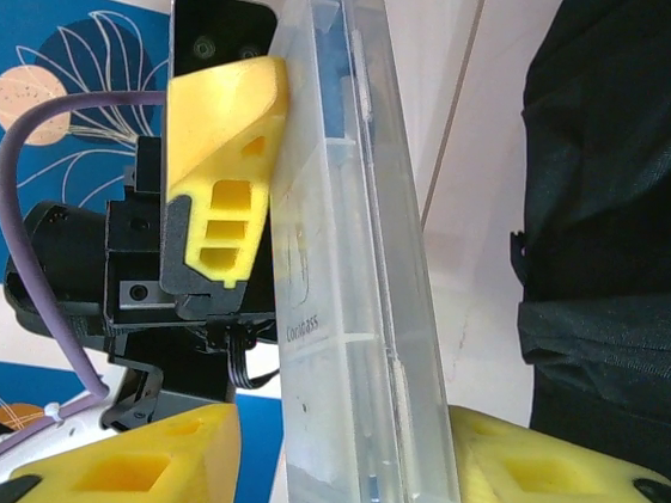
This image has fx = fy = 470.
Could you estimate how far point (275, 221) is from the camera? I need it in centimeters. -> 11.0
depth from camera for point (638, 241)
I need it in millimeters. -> 219
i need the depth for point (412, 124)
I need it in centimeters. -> 69.7
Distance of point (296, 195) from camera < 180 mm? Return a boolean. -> true
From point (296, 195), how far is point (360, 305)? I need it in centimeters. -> 3.1
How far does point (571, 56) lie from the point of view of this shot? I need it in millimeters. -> 302
